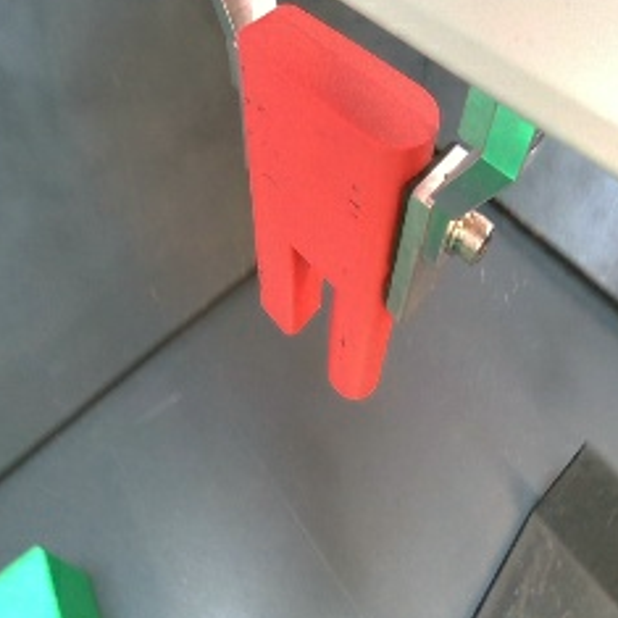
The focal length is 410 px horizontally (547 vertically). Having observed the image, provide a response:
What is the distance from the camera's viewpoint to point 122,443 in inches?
9.67

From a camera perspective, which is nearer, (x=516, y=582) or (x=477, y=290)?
(x=516, y=582)

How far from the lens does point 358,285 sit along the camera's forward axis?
14.4 cm

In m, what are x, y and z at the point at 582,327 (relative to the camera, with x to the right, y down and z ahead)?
(0.200, 0.010, 0.301)

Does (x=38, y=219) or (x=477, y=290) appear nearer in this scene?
(x=38, y=219)

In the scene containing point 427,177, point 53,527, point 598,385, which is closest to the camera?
point 427,177

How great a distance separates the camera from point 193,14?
0.26 metres

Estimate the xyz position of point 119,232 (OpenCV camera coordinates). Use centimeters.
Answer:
(-11.5, -3.5, 24.8)

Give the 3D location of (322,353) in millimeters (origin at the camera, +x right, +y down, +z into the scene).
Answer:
(9, 23, 280)

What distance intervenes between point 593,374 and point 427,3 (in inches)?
11.17

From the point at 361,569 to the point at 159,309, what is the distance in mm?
169

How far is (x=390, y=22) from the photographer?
8.0cm

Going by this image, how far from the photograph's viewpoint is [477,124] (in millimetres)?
98

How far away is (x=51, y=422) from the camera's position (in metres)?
0.24

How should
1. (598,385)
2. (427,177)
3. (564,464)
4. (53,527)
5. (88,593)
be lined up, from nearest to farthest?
(427,177)
(88,593)
(53,527)
(564,464)
(598,385)

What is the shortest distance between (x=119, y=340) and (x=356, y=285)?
174mm

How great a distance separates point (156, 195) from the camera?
258mm

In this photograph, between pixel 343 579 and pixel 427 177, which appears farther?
pixel 343 579

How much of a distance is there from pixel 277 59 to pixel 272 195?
0.136 feet

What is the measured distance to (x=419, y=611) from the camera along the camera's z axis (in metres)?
0.22

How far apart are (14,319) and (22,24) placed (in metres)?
0.12

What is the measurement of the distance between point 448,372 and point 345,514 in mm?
102

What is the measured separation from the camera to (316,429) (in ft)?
0.84
